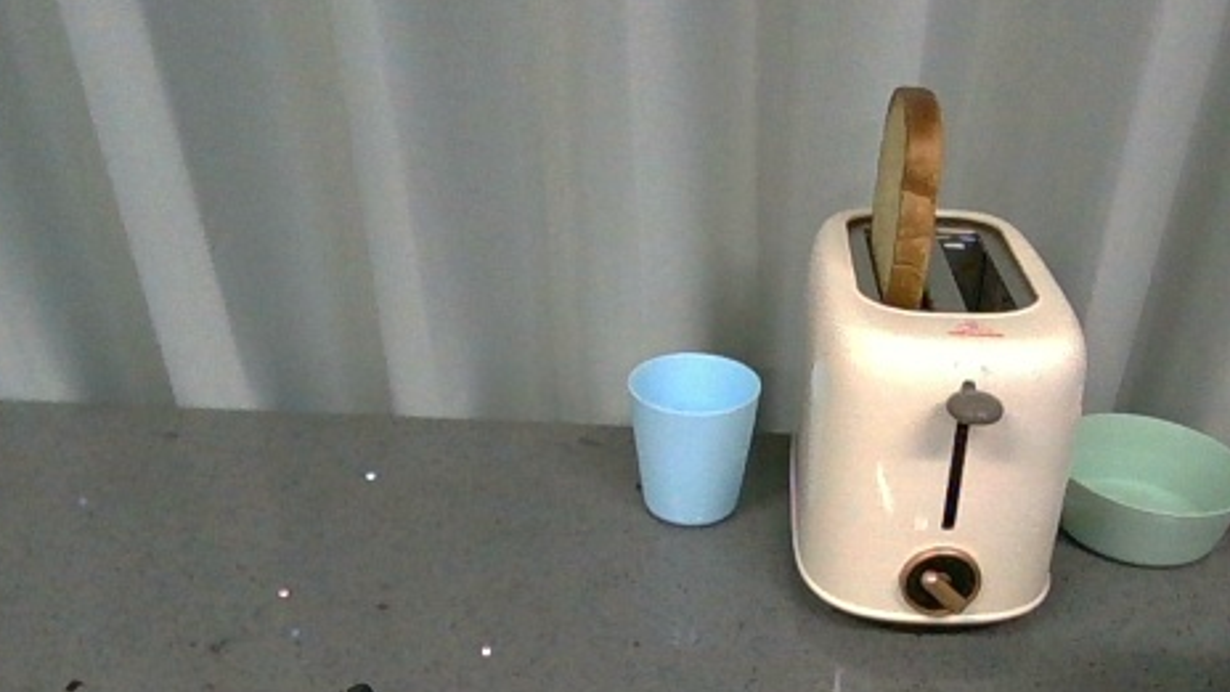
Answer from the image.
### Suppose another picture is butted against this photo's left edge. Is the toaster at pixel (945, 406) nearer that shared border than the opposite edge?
no

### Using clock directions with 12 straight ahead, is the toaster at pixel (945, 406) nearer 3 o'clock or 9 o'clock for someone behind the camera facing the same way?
3 o'clock

